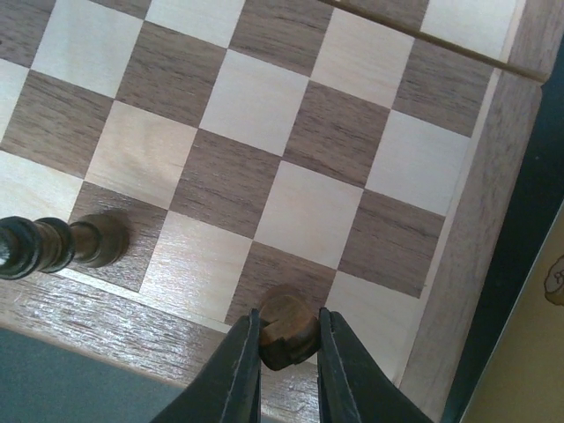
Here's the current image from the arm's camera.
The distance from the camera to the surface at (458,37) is 124 mm.
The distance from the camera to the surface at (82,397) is 137 mm.
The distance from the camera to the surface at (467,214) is 121 mm.
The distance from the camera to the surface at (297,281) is 118 mm.
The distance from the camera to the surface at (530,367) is 124 mm.
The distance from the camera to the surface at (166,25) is 120 mm.
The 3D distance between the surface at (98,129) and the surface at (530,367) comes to 175 mm.
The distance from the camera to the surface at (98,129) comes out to 118 mm.
